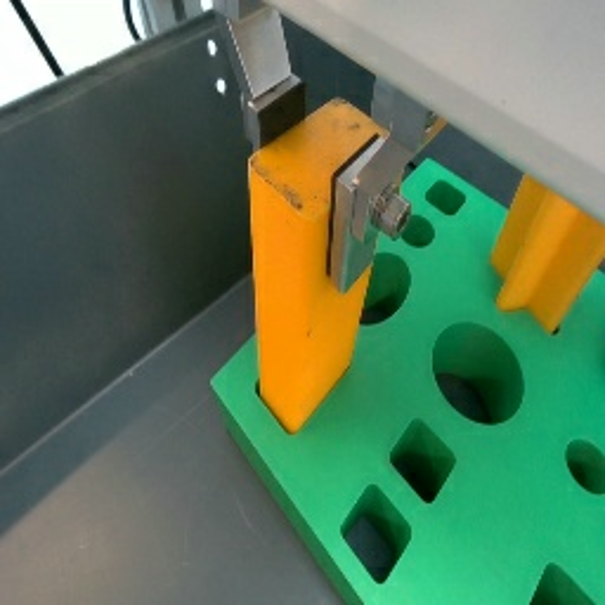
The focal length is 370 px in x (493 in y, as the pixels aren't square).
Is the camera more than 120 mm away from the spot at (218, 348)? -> Yes.
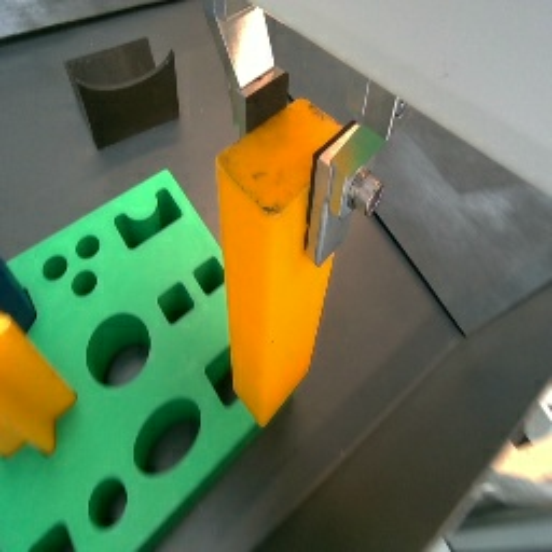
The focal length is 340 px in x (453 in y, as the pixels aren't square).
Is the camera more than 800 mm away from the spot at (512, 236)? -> No.
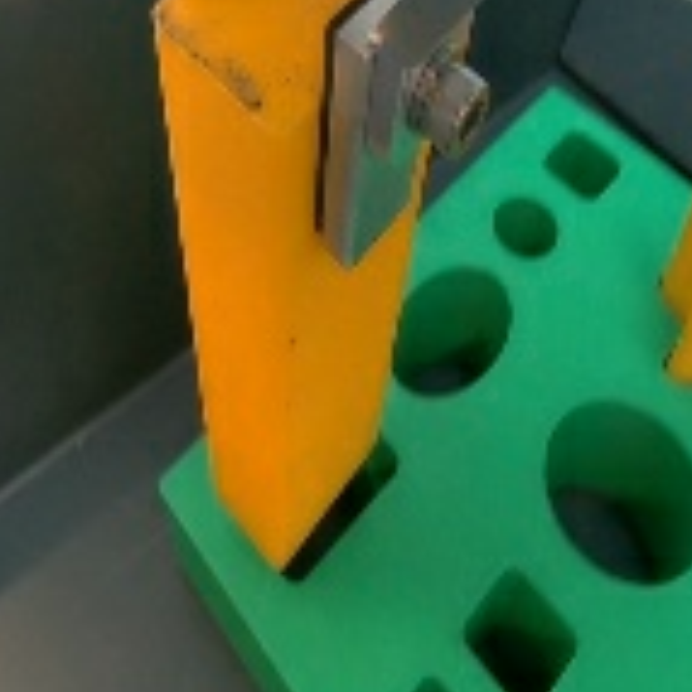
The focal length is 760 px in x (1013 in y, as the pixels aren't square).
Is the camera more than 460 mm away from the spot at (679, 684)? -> No.
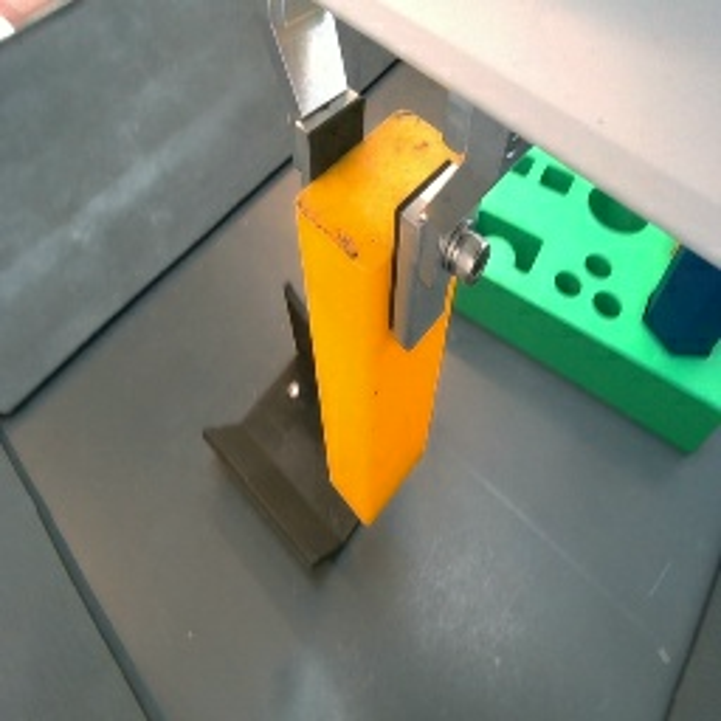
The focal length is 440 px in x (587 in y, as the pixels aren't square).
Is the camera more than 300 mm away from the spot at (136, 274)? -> Yes.
